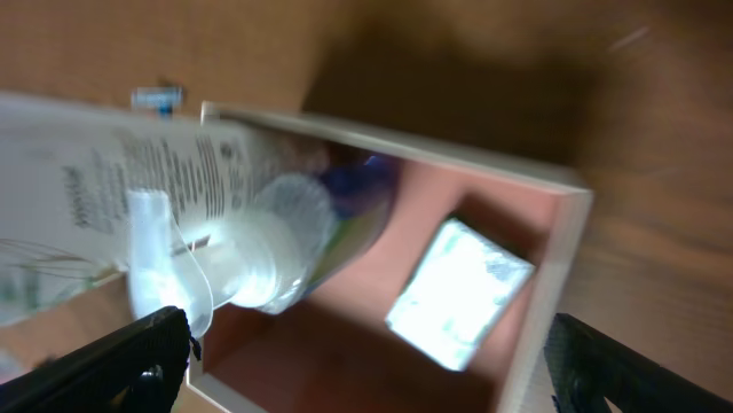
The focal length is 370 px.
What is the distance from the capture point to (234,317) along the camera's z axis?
11.42 inches

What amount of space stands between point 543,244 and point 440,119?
0.102m

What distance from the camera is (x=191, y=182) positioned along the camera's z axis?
16.4 cm

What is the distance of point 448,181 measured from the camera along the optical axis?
247 millimetres

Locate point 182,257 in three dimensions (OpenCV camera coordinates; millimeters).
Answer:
(-69, 20, 142)

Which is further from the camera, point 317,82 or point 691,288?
point 317,82

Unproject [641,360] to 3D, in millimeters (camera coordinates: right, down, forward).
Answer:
(52, 29, 68)

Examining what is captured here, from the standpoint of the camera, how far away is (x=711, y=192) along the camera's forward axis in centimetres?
19.1

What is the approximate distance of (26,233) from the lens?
120mm

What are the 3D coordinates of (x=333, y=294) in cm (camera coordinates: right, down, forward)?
(-2.4, 7.3, 30.2)

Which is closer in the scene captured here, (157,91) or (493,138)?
(493,138)

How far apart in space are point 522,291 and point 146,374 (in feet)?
0.717

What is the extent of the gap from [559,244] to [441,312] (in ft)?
0.270

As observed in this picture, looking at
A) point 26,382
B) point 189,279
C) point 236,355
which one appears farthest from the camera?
point 236,355

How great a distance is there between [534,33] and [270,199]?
176 mm

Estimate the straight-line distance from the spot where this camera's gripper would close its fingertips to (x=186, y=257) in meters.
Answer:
0.084

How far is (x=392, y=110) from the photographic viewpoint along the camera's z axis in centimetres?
25.7

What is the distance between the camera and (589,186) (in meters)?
0.214

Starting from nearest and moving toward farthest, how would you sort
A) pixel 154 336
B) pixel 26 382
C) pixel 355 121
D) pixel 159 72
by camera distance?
pixel 26 382
pixel 154 336
pixel 355 121
pixel 159 72

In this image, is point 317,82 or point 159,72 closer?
point 317,82

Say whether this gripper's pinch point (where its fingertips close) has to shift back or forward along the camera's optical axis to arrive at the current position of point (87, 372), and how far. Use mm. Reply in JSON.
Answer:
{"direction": "back", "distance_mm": 30}

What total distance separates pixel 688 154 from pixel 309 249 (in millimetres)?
202

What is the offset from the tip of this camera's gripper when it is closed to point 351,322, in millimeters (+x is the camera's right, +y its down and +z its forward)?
(-9, 60, 205)

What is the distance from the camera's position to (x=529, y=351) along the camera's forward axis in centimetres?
24.3

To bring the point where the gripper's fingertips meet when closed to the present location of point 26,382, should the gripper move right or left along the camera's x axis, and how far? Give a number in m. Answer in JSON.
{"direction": "left", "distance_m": 0.055}

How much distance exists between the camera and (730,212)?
0.622 feet

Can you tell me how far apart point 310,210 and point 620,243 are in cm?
17.7
